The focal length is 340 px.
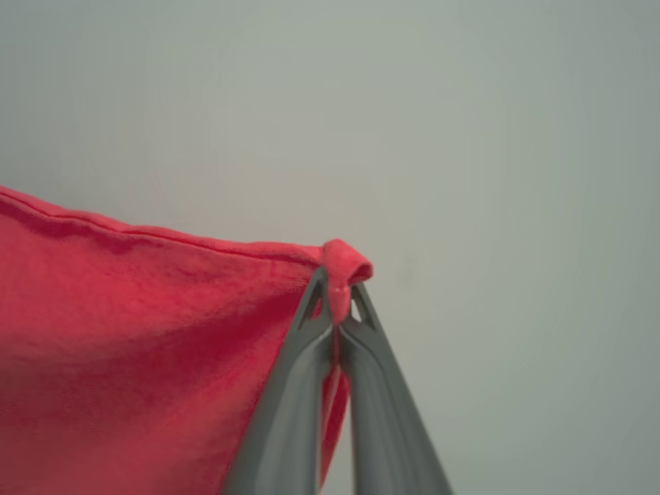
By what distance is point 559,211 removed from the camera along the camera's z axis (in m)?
0.318

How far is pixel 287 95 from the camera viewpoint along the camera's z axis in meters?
0.330

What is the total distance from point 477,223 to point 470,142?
0.255 feet

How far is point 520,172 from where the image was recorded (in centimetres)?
32.1

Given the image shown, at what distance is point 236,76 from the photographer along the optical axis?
332 millimetres

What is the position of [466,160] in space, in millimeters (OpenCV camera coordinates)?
(130, -83, 324)

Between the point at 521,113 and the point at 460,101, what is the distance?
5.7 cm

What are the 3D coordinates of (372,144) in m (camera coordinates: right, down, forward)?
(0.041, -0.101, 0.330)

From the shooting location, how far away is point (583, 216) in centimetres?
31.7

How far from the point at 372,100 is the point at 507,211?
0.551 ft

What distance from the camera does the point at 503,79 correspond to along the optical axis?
319 millimetres

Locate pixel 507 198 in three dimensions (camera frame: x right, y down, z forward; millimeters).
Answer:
(168, -47, 323)

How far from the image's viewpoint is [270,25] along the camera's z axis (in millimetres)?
333

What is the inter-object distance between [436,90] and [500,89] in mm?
59

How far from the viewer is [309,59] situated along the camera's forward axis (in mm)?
330

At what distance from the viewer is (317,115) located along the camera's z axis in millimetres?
329

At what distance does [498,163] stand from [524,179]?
0.028 m
